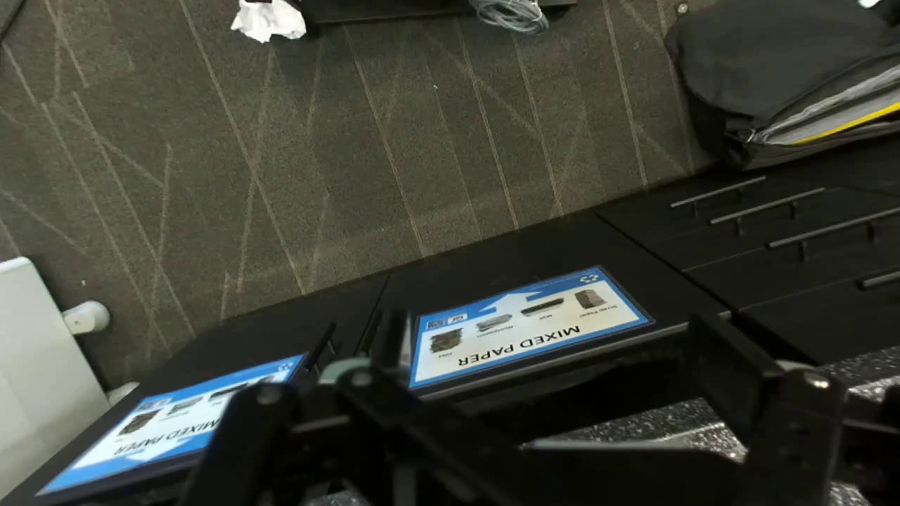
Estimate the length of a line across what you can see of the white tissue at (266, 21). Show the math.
Physical size ≈ 14.0 cm
Edge pixels: (233, 21), (304, 21)
Apparent size = 304 - 233 = 71 px
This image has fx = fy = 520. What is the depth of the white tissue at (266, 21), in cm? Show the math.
Distance from the camera = focal length * physical size / apparent size = 520 * 14.0 / 71 = 102.5 cm
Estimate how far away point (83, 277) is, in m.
1.26
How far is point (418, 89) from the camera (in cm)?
113.4
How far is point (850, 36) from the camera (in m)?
0.96
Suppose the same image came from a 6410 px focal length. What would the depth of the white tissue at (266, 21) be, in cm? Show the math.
Distance from the camera = focal length * physical size / apparent size = 6410 * 14.0 / 71 = 1263.9 cm
